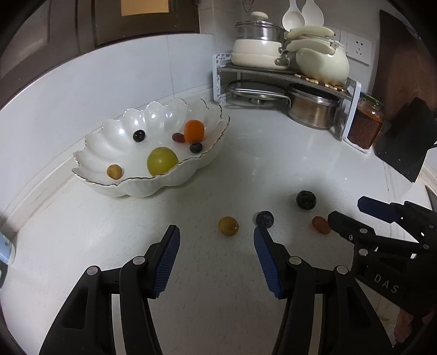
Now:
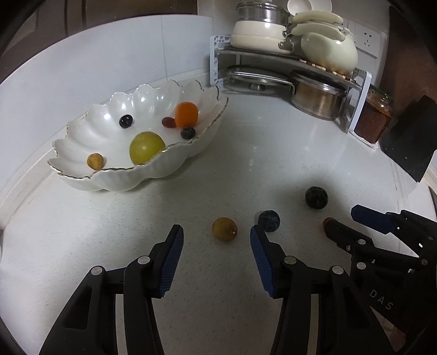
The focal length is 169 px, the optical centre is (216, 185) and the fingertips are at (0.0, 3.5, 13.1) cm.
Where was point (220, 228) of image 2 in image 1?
[225, 224]
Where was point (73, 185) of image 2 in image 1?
[99, 191]
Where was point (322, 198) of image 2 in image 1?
[310, 200]
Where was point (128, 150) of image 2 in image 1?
[145, 162]
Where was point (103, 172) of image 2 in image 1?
[130, 181]
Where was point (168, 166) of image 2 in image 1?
[182, 176]
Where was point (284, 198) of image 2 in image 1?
[279, 201]
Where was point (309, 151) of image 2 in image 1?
[305, 159]
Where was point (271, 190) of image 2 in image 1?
[268, 194]
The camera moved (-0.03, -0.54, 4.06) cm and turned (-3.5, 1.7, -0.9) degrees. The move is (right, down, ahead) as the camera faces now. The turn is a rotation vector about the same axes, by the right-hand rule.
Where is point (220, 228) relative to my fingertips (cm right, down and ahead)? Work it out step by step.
In image 1: (225, 224)
Lens distortion: small
With the camera's turn undone = (225, 224) rotated by (3.5, -1.7, 0.9) degrees = (219, 213)
Disparity in y = 213 − 228 = -15 px
Pixels from centre = 213 − 185 = 28 px
Depth = (focal length × move down − pixels from centre × move ahead) / disparity = (169 × (-0.54) − 28 × 4.06) / (-15) = (-91.26 − 113.68) / (-15) = -204.94 / (-15) = 13.7 cm
Right of the camera = (x − centre x) × depth / focal length = (220 − 216) × 13.7 / 169 = 0.3 cm
Down from the camera = (y − centre y) × depth / focal length = (228 − 185) × 13.7 / 169 = 3.5 cm
From the fingertips = (right, down, depth) − fingertips = (0.3, 3.5, 13.7) − (0.0, 3.5, 13.1) = (0.3, 0.0, 0.6) cm
Between the fingers? maybe
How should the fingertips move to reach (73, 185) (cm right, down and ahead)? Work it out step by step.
In image 1: (99, 191)
Lens distortion: too large to triangulate
Estimated depth ≈ 13.4 cm
Right of the camera ≈ -15.7 cm
Down from the camera ≈ 0.0 cm
From the fingertips = (right, down, depth) − fingertips = (-15.7, 0.0, 13.4) − (0.0, 3.5, 13.1) = (-15.7, -3.5, 0.3) cm
Between the fingers? no
